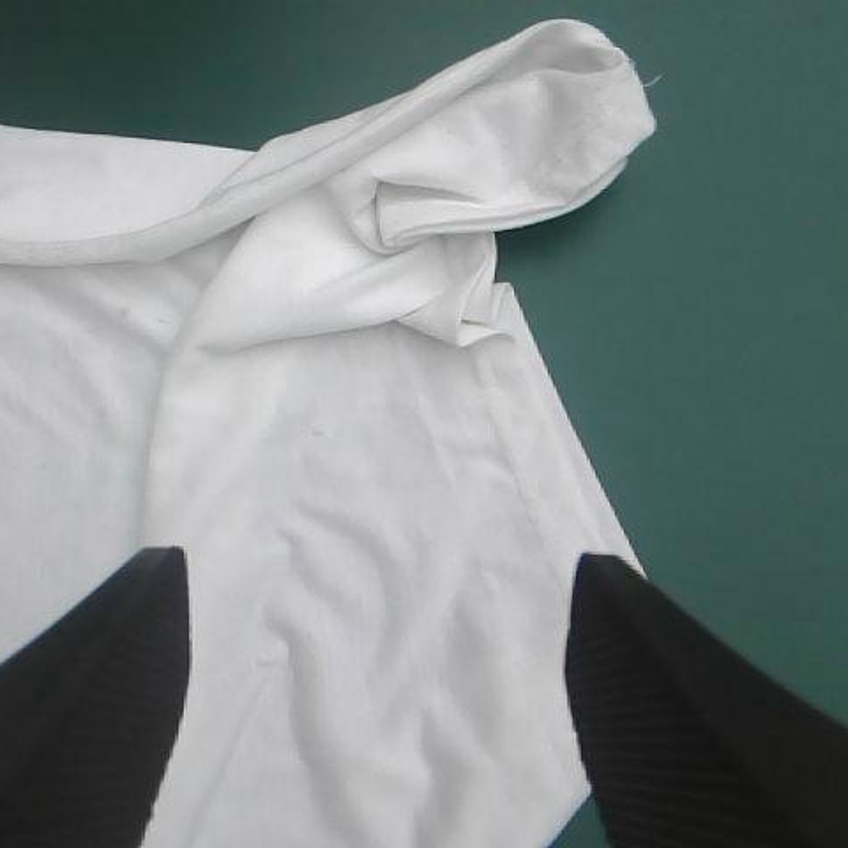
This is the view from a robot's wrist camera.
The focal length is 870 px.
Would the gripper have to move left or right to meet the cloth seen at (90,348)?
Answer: Left!
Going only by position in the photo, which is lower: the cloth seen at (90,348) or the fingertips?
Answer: The fingertips
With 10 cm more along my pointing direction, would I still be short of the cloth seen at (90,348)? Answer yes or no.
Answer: Yes
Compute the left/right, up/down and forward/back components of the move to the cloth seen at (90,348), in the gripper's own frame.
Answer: Left by 11.6 cm, down by 4.0 cm, forward by 23.7 cm
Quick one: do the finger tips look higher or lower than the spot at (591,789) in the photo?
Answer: Higher
